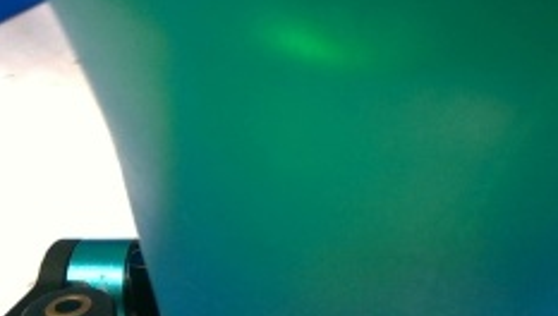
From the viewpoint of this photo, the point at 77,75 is 297 millimeters away.
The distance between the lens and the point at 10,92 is 290 millimeters.
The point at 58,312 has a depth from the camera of 70 millimeters.
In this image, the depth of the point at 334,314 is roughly 53 millimeters.
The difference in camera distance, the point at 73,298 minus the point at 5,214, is -152 millimeters.
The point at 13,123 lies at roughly 269 millimeters from the camera.
